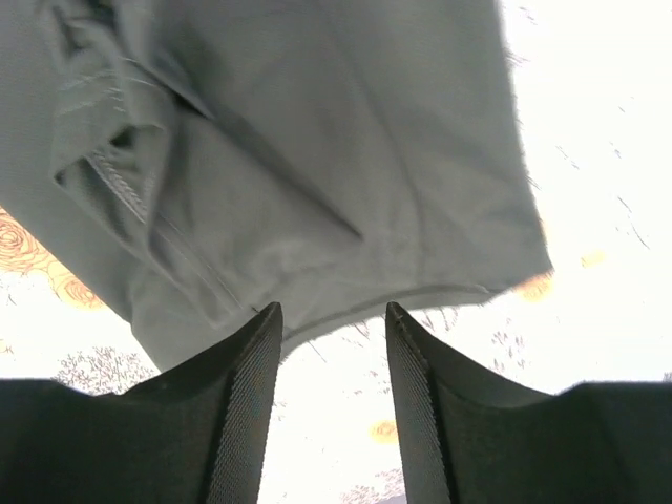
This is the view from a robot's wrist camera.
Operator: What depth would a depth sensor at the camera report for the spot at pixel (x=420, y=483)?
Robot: 87 millimetres.
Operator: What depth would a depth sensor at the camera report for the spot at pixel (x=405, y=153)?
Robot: 196 millimetres.
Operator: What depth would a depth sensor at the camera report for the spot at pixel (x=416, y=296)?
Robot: 247 millimetres.
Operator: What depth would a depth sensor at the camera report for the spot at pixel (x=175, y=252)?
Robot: 202 millimetres.
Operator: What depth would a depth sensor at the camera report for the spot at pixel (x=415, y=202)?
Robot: 210 millimetres.
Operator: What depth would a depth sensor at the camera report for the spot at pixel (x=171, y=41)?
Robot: 157 millimetres.
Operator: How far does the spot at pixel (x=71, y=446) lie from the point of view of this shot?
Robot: 38 millimetres.
